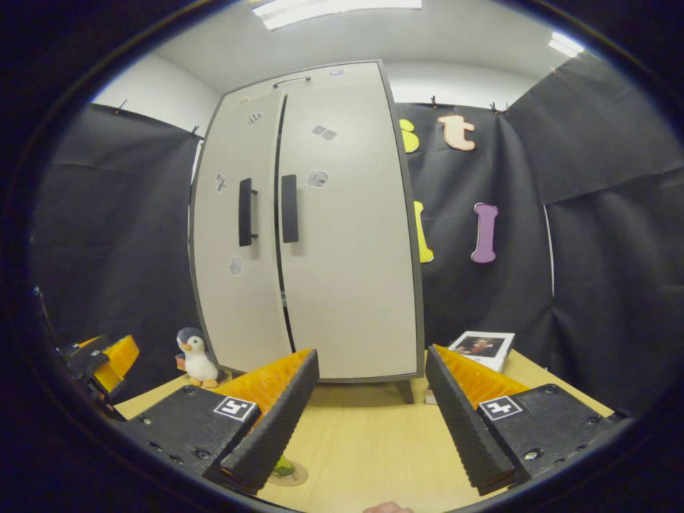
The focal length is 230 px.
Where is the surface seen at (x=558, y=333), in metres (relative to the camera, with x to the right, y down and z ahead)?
(0.987, 0.404, 0.638)

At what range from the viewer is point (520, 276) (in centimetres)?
77.2

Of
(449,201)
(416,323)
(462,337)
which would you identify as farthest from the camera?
(449,201)

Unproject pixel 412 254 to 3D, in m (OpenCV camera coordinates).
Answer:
(0.131, -0.004, 0.410)

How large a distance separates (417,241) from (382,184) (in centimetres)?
13.9

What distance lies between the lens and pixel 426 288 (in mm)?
886

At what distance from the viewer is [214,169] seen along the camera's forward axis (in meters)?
0.485

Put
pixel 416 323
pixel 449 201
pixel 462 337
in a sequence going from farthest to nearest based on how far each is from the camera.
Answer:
pixel 449 201
pixel 462 337
pixel 416 323

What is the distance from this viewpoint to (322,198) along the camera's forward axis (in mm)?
420

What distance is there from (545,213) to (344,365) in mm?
1039

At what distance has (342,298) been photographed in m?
0.427

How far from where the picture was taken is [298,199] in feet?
1.401

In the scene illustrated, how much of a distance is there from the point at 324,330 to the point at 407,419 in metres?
0.340

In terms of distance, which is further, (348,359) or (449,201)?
(449,201)

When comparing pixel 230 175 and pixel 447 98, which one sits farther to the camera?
pixel 447 98

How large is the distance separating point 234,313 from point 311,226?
30.0cm

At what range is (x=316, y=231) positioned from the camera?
0.426 metres

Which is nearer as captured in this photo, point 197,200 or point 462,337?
point 197,200

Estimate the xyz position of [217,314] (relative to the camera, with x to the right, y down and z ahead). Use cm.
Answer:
(-32.0, 16.2, 50.3)

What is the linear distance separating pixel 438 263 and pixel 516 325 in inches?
20.63

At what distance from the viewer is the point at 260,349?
0.477 metres

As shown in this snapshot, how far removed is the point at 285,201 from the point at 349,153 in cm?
16.7

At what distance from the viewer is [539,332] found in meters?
0.722
